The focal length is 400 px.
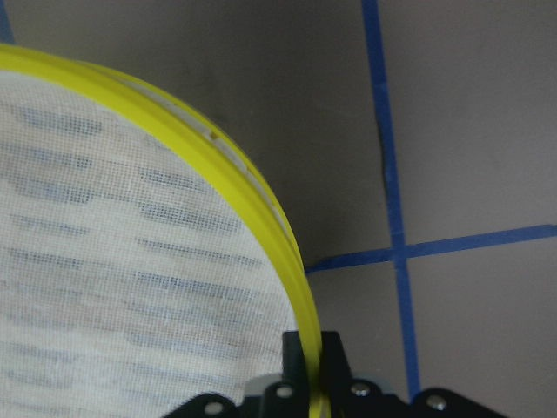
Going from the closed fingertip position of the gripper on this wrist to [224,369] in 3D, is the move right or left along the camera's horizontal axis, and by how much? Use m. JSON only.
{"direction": "left", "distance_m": 0.036}

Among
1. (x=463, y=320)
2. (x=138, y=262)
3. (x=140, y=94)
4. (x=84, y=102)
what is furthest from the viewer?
(x=463, y=320)

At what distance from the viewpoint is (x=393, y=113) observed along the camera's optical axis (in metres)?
0.269

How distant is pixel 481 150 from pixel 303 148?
0.121 meters

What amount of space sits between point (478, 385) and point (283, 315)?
23.9cm

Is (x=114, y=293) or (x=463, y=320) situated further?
(x=463, y=320)

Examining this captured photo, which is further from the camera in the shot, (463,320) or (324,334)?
(463,320)

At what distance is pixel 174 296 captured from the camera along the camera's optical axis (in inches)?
6.50

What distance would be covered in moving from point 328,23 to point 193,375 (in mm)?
219

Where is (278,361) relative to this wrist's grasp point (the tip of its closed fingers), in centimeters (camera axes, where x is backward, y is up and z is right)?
(-0.8, -0.5, -1.3)

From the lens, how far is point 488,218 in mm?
284

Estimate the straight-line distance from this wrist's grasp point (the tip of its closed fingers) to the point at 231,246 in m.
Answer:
0.054

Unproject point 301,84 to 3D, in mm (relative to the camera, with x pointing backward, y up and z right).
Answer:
(-266, 81, 12)

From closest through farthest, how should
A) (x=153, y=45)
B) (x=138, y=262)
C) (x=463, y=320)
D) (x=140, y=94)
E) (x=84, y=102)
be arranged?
(x=140, y=94) < (x=84, y=102) < (x=138, y=262) < (x=153, y=45) < (x=463, y=320)

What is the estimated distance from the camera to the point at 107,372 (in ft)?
0.563

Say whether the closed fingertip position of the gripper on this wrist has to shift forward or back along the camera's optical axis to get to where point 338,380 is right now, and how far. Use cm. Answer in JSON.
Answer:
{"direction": "back", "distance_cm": 3.9}

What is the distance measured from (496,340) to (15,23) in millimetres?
409

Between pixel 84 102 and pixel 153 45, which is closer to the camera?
pixel 84 102

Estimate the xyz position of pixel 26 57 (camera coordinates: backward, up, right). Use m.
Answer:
(-0.113, 0.042, -0.073)

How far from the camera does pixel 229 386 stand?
0.565 ft

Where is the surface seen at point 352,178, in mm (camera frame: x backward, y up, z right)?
(-279, 19, 48)

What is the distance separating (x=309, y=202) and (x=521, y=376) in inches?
8.60

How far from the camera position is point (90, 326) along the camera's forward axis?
6.64 inches

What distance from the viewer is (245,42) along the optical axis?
26.2cm

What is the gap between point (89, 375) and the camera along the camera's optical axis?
0.172m

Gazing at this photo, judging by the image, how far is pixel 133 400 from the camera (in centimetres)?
17.4

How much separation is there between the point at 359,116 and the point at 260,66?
2.88 inches
